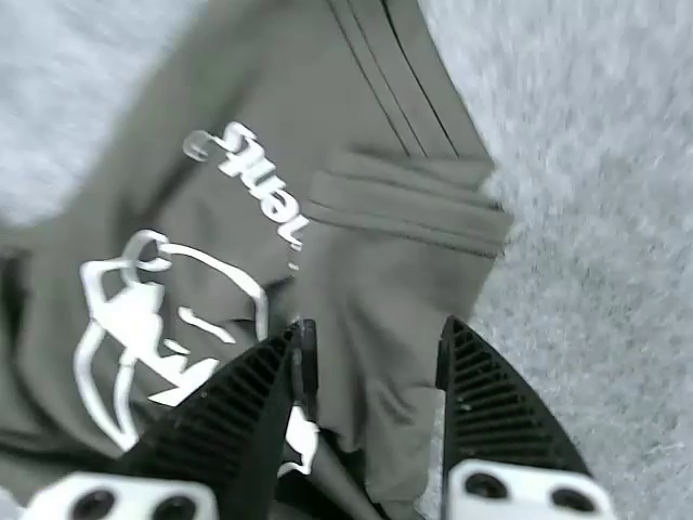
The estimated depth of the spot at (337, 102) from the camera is 7.6 inches.
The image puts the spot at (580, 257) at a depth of 8.3 inches.
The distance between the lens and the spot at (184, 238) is 8.3 inches.
